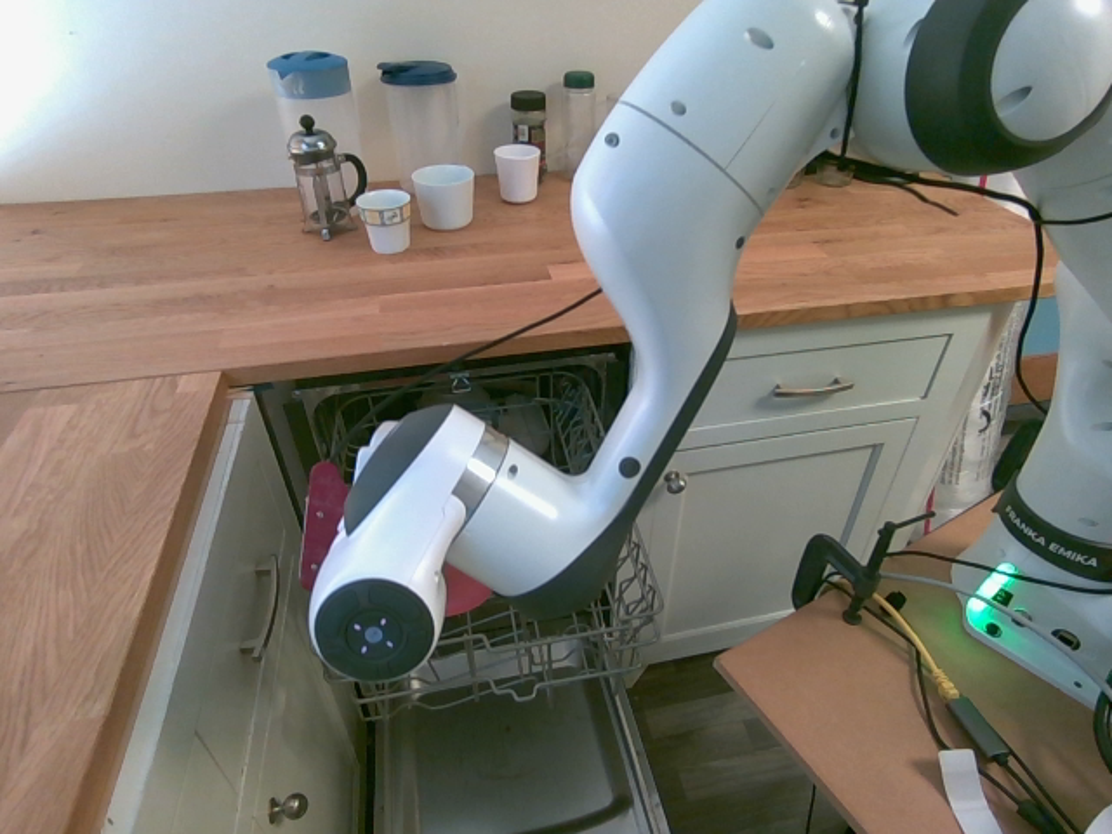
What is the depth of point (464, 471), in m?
0.43
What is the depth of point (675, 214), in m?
0.35
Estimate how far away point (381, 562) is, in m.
0.39
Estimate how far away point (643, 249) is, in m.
0.36
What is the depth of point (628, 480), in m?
0.44
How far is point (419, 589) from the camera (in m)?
0.40
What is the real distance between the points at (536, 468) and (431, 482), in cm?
7.5
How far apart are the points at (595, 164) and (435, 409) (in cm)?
18.4
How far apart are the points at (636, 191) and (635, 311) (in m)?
0.07
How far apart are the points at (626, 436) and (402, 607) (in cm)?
17.1
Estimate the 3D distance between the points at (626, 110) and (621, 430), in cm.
19.2
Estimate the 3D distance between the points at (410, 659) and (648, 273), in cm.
26.1
